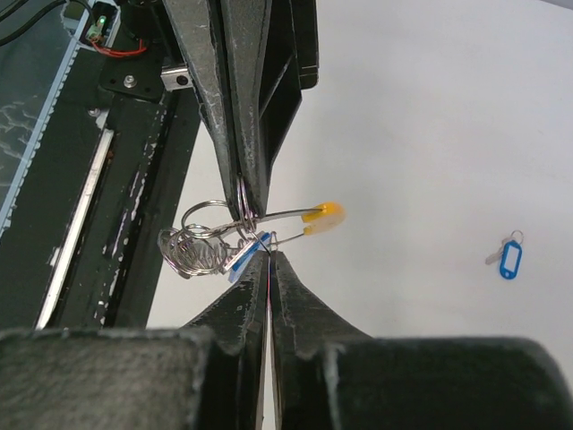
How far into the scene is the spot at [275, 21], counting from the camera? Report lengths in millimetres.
The depth is 159 mm.
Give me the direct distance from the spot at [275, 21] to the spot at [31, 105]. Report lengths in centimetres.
About 37.2 cm apart.
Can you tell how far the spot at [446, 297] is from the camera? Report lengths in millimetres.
Its depth is about 445 mm.
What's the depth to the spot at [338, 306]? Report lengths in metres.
Its depth is about 0.418 m.
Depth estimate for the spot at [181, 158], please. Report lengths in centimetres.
43.6 cm from the camera.
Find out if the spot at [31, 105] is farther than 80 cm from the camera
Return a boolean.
false
